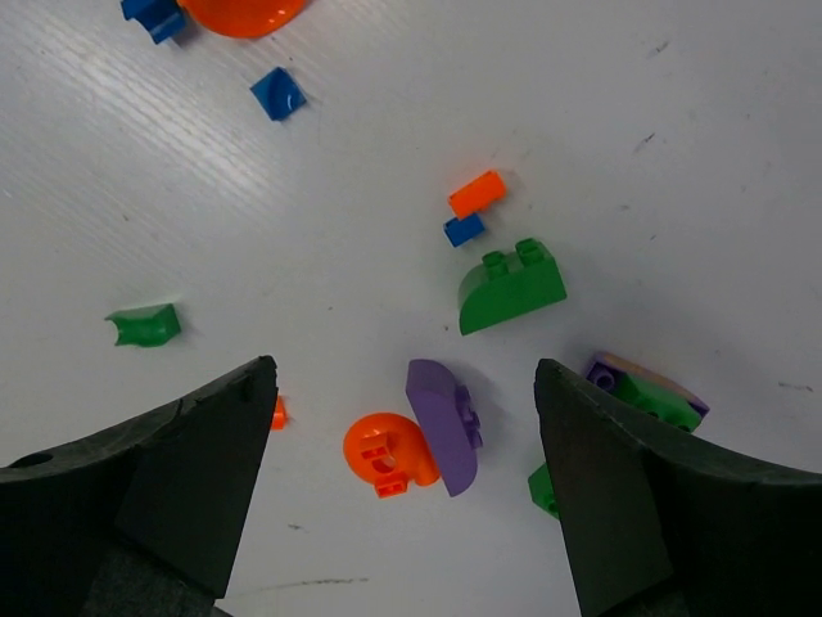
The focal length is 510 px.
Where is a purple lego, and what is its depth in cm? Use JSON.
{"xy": [441, 401], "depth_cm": 23.0}
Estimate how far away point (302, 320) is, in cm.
25.3
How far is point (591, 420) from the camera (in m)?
0.097
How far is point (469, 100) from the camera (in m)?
0.214
